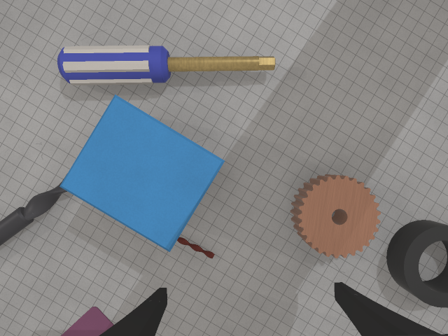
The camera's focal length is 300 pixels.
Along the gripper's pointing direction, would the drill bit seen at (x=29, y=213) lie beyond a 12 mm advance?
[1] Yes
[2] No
1

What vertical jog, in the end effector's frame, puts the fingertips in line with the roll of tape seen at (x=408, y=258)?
Up by 13 mm.

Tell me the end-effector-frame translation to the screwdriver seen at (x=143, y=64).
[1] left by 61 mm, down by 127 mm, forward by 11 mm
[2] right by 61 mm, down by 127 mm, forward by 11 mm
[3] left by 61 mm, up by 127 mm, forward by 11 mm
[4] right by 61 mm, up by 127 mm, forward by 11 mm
3

